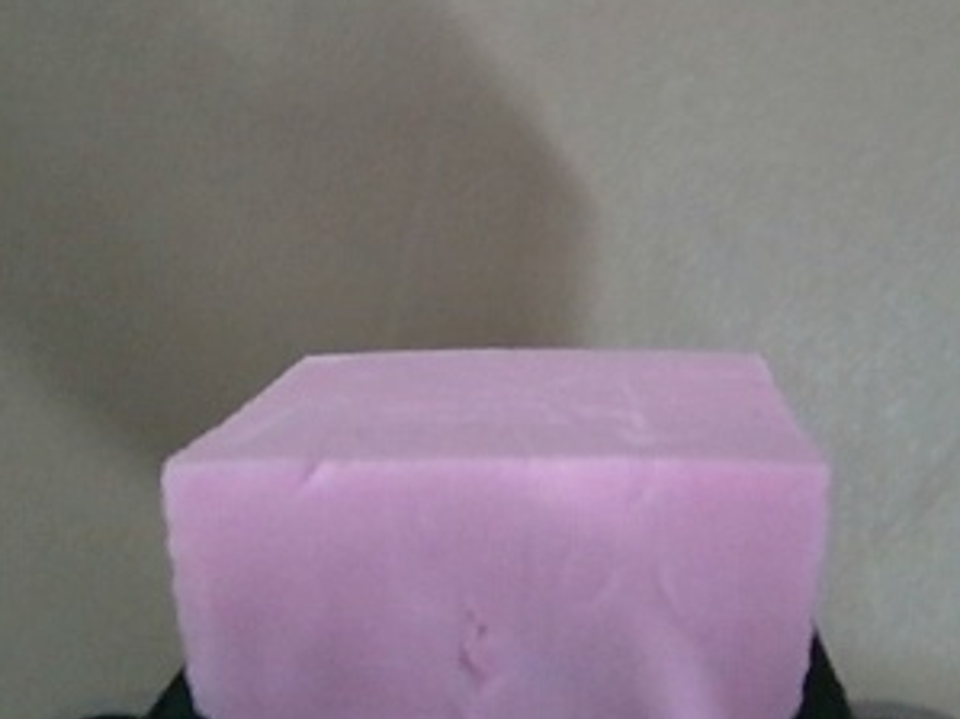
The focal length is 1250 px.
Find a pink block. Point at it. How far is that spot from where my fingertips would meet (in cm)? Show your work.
Where the fingertips would meet: pixel (522, 676), depth ≈ 16.4 cm
Pink block: pixel (502, 592), depth ≈ 11.9 cm
Forward = object depth - fingertip depth = 11.9 - 16.4 = -4.5 cm
Right of the fingertips ≈ 0.1 cm
Down from the fingertips ≈ -2.5 cm
Total distance = √(forward² + right² + down²) = √((-4.5)² + 0.1² + (-2.5)²) = 5.1 cm
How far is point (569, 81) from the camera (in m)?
0.21
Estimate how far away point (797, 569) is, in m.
0.12
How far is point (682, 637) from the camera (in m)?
0.12
